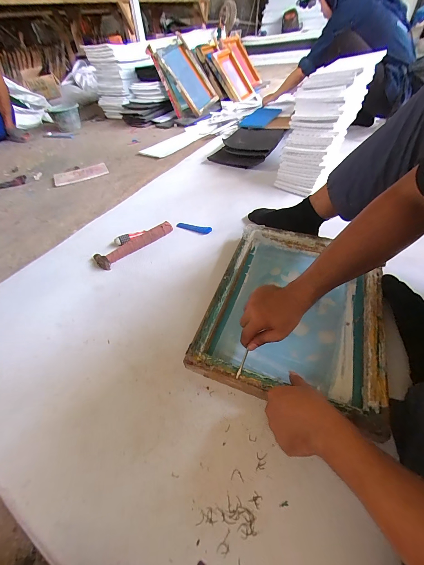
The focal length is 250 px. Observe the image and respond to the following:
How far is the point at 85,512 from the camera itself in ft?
1.195

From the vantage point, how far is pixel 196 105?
5.200 feet

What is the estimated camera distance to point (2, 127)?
4.926 feet

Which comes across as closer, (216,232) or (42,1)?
(216,232)

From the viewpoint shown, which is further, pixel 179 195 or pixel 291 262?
pixel 179 195

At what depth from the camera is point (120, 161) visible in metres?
1.313

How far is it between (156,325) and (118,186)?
0.821 metres

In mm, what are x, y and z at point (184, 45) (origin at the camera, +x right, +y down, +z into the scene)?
(-164, -1415, 1477)

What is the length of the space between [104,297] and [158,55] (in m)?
1.532

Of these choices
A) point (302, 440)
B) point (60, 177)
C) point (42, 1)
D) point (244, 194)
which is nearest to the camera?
point (302, 440)

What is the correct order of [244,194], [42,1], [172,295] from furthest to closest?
1. [42,1]
2. [244,194]
3. [172,295]

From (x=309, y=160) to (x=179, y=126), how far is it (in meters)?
1.072

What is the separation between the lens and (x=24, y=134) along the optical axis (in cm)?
157.5

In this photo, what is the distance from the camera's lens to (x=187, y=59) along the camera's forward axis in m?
1.502

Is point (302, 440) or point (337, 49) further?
point (337, 49)

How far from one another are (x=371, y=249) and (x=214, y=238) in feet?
1.557

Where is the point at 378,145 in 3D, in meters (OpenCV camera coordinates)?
(0.328, -0.271, 0.489)

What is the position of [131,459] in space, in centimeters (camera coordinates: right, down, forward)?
(-13.1, 28.8, 40.4)

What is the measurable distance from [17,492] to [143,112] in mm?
1845

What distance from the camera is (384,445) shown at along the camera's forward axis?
1.203 ft

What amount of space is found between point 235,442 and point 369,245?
0.394 metres

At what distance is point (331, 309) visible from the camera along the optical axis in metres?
0.569

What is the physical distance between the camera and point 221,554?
1.061 ft
